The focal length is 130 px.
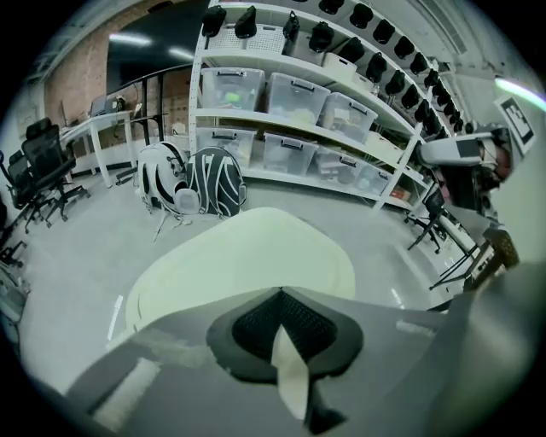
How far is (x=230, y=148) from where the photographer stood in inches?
33.23

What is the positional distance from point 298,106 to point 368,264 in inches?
47.63

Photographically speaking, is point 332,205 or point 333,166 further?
point 332,205

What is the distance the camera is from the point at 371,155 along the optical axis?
3.342ft

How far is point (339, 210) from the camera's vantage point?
3.804 ft

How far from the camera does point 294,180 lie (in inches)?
42.32

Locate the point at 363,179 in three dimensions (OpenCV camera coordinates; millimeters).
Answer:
(848, -408, 1087)

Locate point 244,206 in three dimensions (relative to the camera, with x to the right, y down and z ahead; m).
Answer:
(-0.230, -0.110, 0.913)

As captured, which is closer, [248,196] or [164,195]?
[164,195]

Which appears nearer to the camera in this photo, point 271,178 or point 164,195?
point 164,195

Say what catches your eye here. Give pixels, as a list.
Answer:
- lid (248,257)

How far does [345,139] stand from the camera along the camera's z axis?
85.3 cm

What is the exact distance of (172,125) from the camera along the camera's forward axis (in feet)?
3.373

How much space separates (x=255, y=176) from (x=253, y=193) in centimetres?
14.4

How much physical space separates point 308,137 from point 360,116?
0.460 metres

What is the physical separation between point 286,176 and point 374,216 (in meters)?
1.094

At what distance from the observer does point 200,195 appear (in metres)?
0.672

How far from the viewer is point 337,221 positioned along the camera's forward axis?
1019 millimetres
